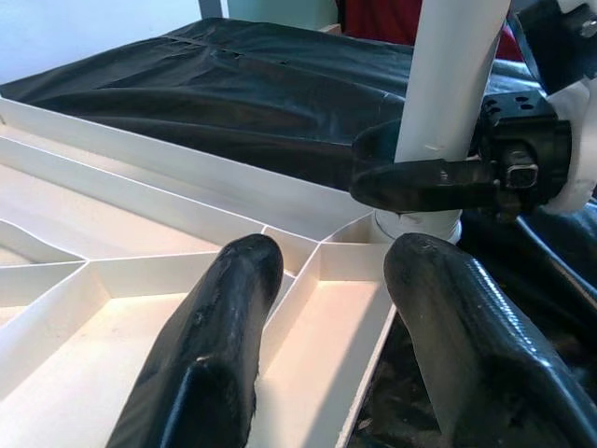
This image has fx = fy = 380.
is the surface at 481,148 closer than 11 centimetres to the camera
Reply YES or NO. NO.
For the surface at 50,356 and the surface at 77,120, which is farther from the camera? The surface at 77,120, I'd say.
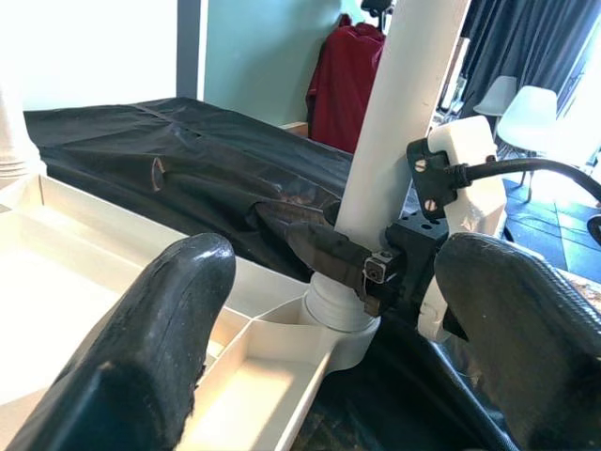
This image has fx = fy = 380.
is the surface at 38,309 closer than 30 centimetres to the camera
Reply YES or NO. YES.
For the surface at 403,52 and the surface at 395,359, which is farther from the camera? The surface at 395,359, I'd say.
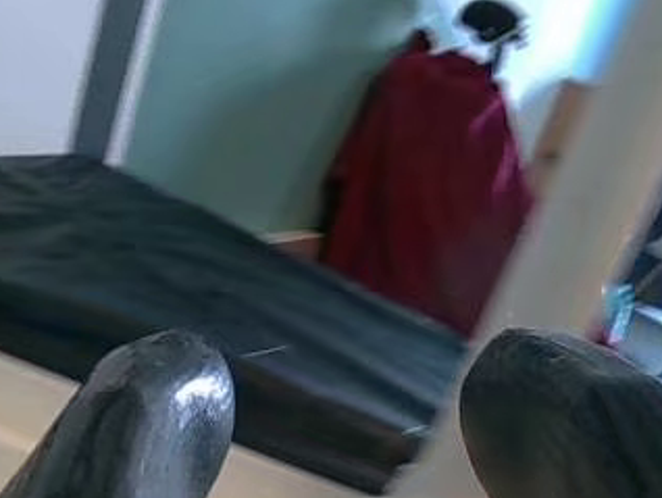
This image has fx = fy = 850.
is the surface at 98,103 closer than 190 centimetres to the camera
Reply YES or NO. YES.
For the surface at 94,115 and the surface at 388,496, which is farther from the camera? The surface at 94,115, I'd say.
